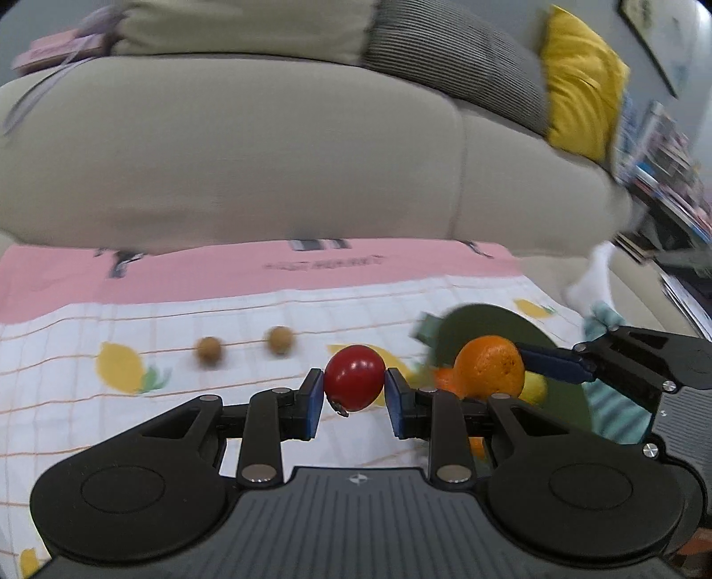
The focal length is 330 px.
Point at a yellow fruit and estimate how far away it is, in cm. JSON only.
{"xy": [119, 366], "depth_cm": 24.9}
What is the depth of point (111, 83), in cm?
29.3
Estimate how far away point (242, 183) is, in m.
0.427
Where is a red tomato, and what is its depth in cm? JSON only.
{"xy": [354, 373], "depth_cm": 14.3}
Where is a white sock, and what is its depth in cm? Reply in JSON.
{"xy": [592, 288], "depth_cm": 54.5}
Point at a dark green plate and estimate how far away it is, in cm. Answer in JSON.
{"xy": [468, 322], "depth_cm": 32.8}
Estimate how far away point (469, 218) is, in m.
0.619
